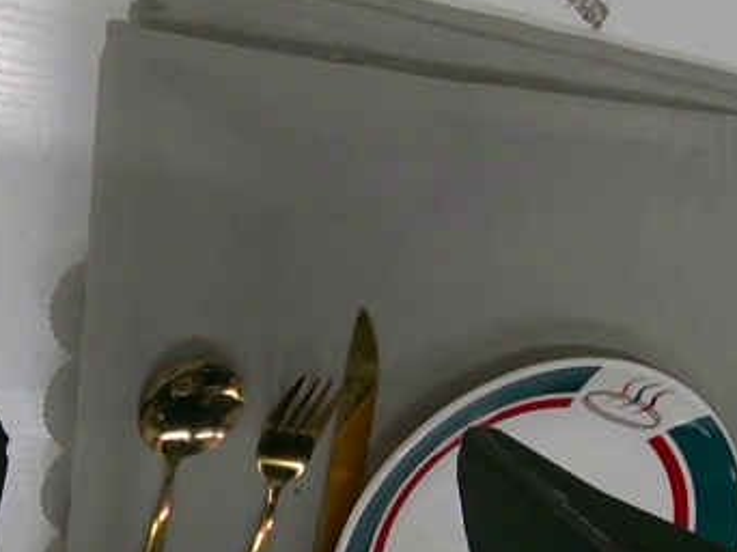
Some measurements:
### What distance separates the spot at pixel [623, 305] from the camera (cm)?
37.7

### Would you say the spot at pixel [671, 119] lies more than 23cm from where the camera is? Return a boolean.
true

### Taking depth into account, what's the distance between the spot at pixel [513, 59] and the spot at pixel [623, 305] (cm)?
11.7

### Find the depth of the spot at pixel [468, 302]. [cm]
35.2

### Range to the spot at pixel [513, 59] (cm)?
33.1

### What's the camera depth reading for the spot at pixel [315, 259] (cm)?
32.3

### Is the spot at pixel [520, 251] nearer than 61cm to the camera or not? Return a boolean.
true

